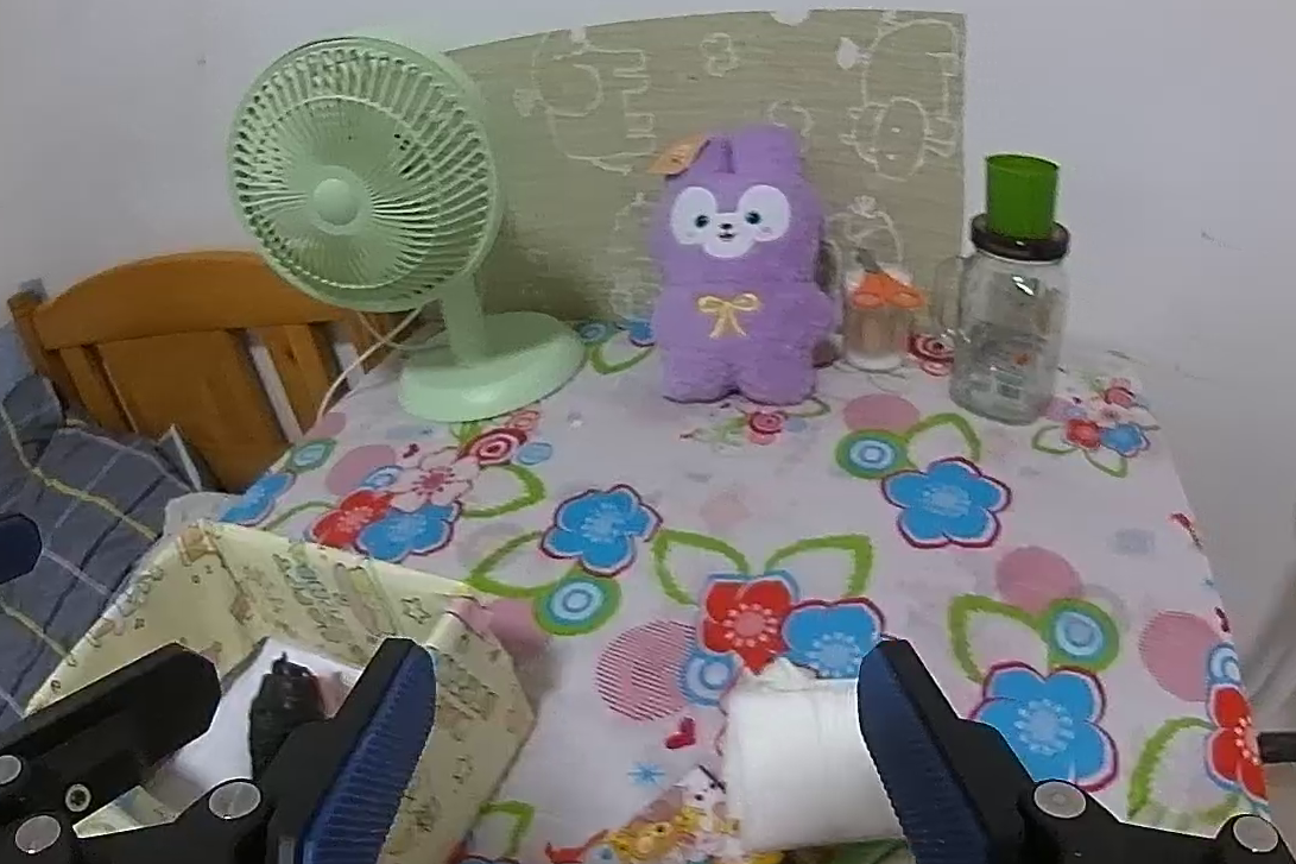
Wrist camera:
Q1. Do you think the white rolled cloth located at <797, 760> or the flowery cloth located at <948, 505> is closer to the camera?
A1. The white rolled cloth

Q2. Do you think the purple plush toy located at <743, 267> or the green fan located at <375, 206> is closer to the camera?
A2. The green fan

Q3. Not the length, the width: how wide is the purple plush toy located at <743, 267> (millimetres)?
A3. 124 millimetres

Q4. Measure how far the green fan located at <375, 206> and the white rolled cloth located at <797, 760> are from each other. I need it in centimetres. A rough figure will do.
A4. 41 centimetres

